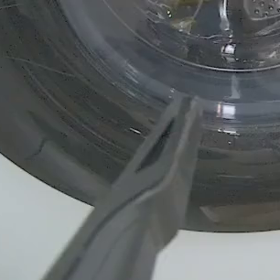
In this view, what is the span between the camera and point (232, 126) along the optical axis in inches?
15.86

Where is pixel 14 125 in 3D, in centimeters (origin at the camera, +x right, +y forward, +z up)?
(-8.9, 38.1, 1.2)

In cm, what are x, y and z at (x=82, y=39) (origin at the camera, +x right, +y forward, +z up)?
(-4.5, 38.2, 8.0)

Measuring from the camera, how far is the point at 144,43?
1.303 feet

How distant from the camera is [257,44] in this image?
1.314 feet

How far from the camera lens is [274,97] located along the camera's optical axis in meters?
0.40

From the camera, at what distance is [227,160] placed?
396mm

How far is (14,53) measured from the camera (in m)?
0.36

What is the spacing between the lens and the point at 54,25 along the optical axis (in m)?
0.36

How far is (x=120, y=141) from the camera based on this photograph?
1.292 feet

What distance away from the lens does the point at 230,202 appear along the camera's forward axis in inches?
16.19
